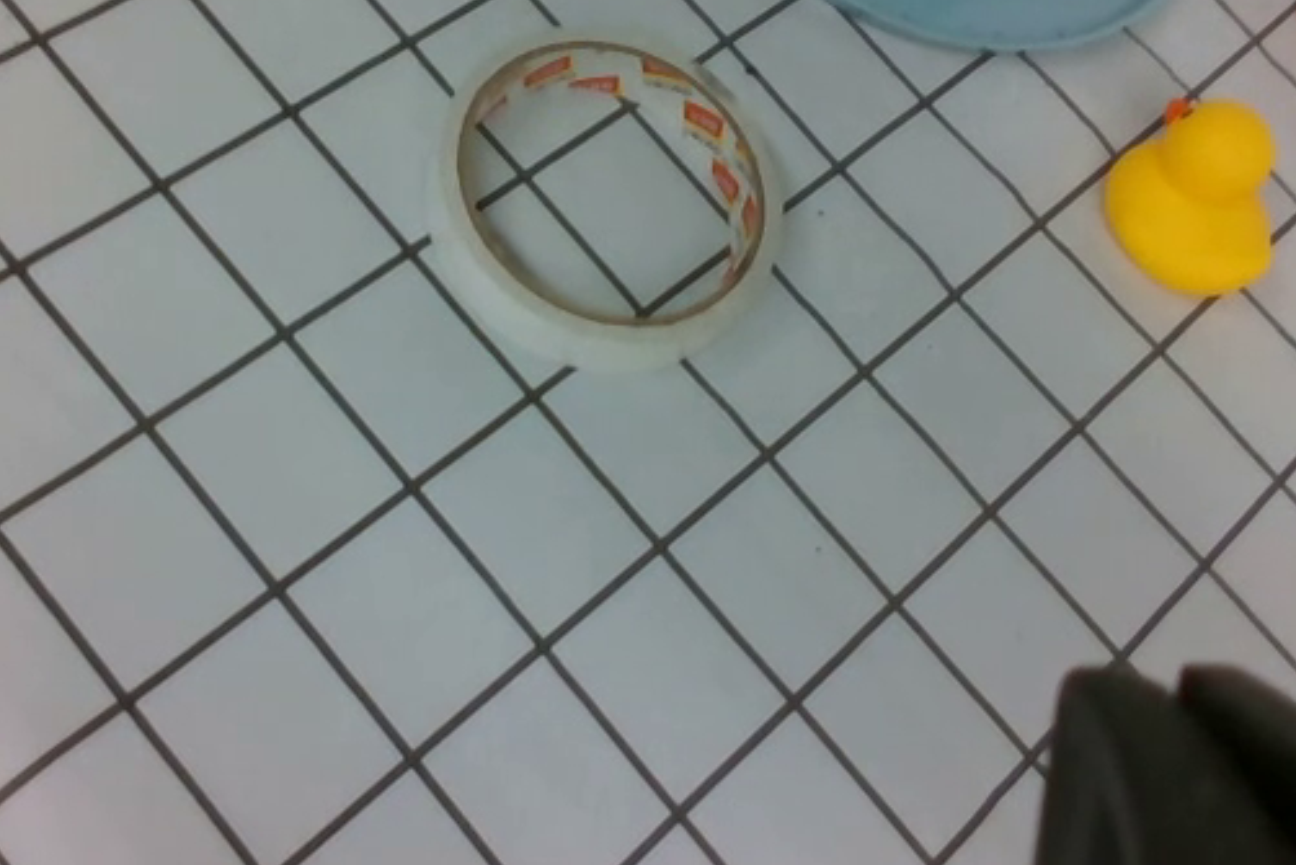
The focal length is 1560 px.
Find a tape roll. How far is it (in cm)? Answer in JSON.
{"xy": [682, 99], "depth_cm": 42.3}
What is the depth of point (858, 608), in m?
0.391
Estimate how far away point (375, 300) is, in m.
0.387
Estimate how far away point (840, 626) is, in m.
0.387
